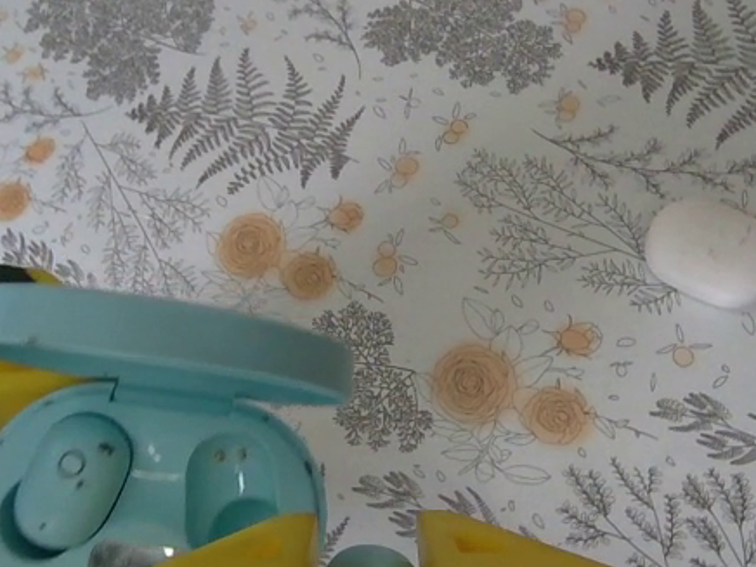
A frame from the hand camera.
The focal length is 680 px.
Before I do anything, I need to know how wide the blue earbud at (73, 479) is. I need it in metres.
Around 0.015 metres.

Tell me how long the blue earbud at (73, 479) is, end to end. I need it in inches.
Around 0.9 inches.

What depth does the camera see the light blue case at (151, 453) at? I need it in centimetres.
Around 11.4 centimetres.

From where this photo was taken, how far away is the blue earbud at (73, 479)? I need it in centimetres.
Around 10.9 centimetres.

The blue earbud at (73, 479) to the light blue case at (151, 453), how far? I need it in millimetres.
Around 13 millimetres.

